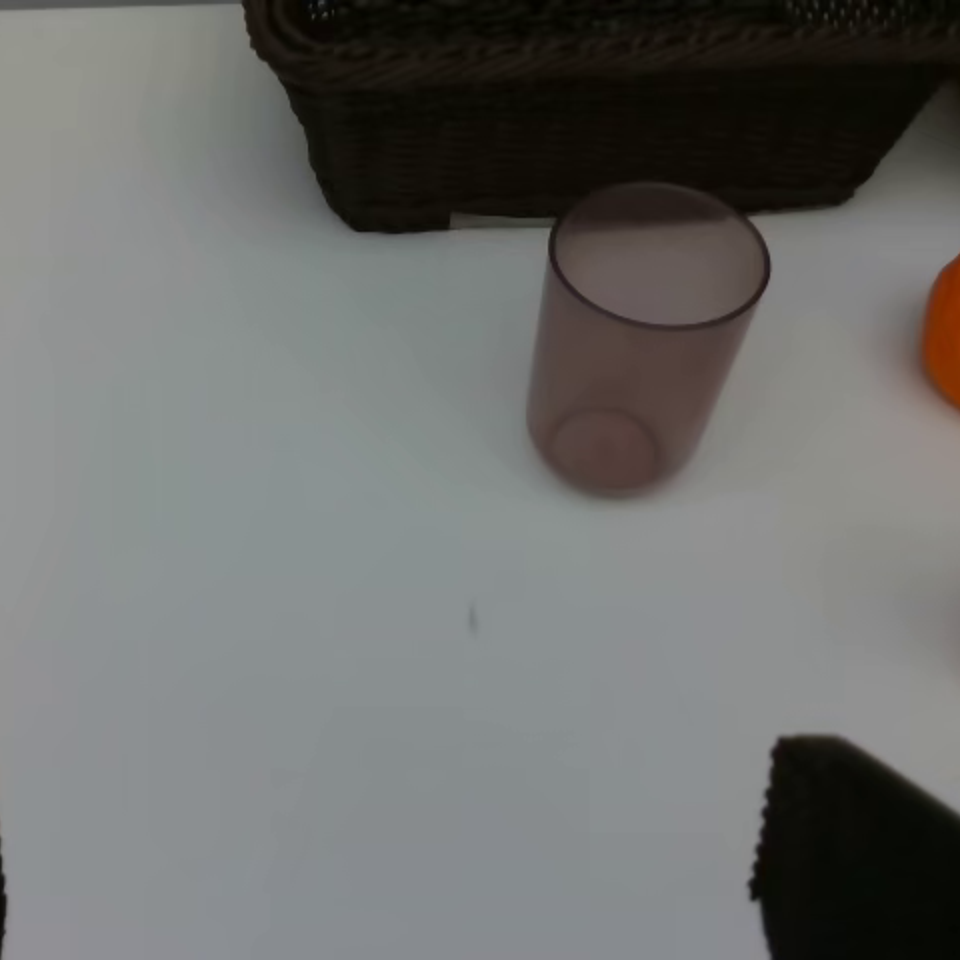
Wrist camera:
What's the span of the cup along its longest direction?
a) 2.4 in b) 4.3 in
b
between the cup and the orange which is further from camera
a) the cup b) the orange
b
The cup width?
a) 1.2 in b) 0.2 in c) 2.6 in d) 0.5 in
c
Work out how far the dark basket is from the camera's viewpoint.
a) 30.8 in b) 50.1 in c) 19.0 in
c
